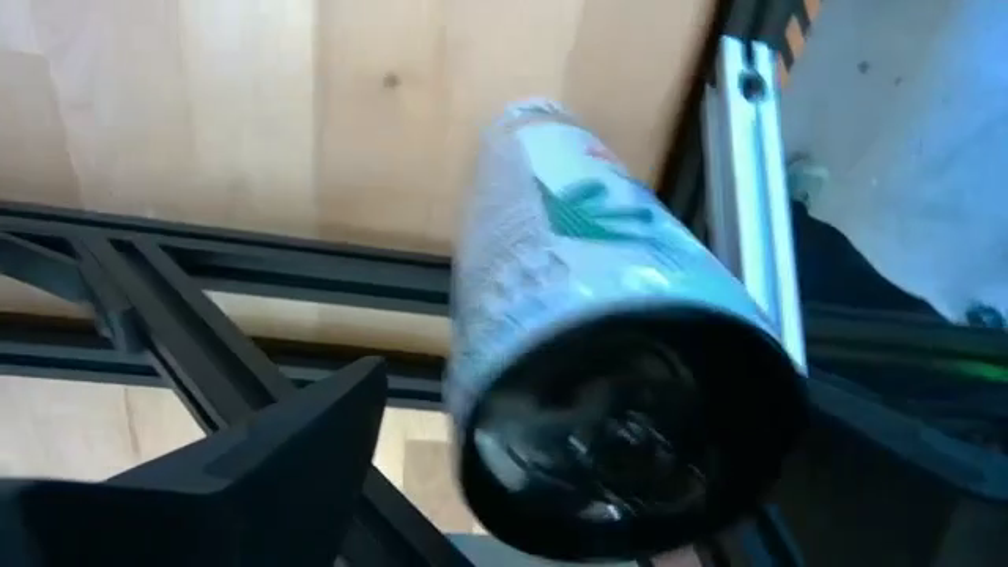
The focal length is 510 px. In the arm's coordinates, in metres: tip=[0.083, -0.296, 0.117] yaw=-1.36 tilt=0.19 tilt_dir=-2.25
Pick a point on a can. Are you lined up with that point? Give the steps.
Can: at (624, 388)
Where the gripper would land: (555, 377)
Error right in the image ≈ 0.010 m
Error up in the image ≈ 0.007 m (as if seen from straight overhead; perspective puts the point's pixel below the landing spot)
Image right, in the arm's axes = (cos(yaw), sin(yaw)) = (cos(-1.36), sin(-1.36)) = (0.209, -0.978)
Image up, in the arm's axes = (-sin(yaw), cos(yaw)) = (0.978, 0.209)
Move = error right × image right + error up × image up = 0.010 × (0.209, -0.978) + 0.007 × (0.978, 0.209) = (0.009, -0.008) m
Goal = tip + move = (0.083, -0.296) + (0.009, -0.008) = (0.092, -0.304) m
Length of the move = √(0.009² + (-0.008)²) = 0.012 m
Lined up (within 0.02 m)? 0.012 < 0.02, so yes
